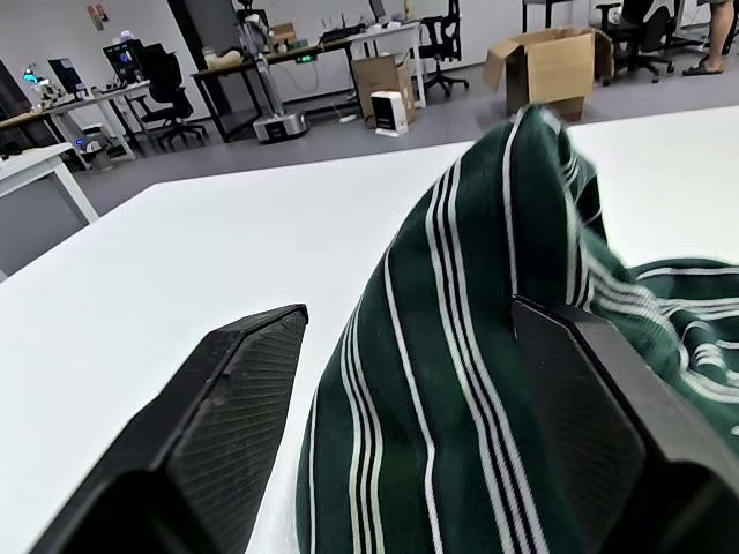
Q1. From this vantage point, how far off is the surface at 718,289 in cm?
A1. Looks like 19.9cm.

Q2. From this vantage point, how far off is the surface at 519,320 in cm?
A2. Looks like 9.2cm.

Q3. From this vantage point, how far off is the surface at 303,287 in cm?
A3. Looks like 31.5cm.

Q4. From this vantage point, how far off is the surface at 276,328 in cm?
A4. Looks like 8.3cm.

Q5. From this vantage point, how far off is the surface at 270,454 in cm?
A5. Looks like 7.7cm.

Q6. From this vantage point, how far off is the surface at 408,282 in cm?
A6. Looks like 13.4cm.

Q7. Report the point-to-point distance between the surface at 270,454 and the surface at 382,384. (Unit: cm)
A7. Roughly 7.5cm in a straight line.

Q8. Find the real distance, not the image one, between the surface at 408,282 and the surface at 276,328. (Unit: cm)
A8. Roughly 6.3cm in a straight line.

